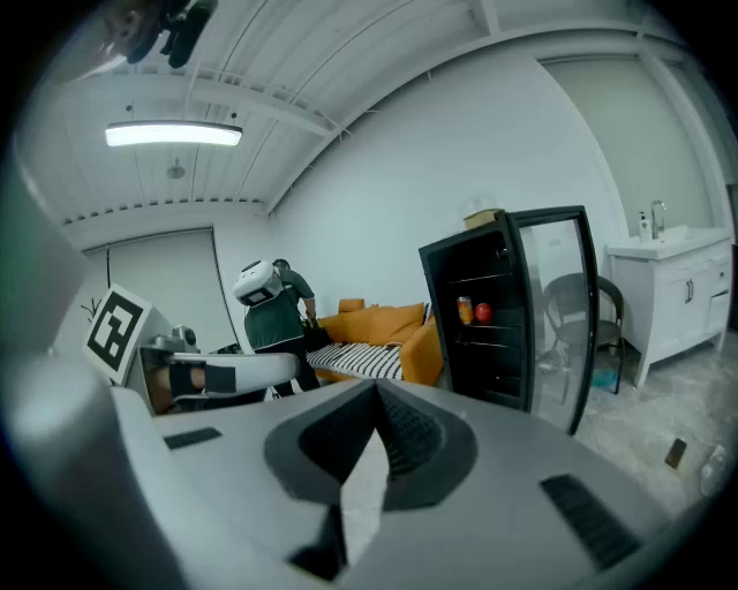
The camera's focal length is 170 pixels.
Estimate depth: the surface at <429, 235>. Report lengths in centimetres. 132.3 centimetres.
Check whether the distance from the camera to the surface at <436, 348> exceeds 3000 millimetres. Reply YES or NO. NO
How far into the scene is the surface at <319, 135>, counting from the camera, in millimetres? It's about 1512 millimetres away.
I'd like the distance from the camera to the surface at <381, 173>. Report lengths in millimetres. It's 1445 millimetres away.
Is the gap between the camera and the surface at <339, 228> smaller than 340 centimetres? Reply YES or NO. YES
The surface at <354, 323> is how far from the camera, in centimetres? Maybe 175.5 centimetres.
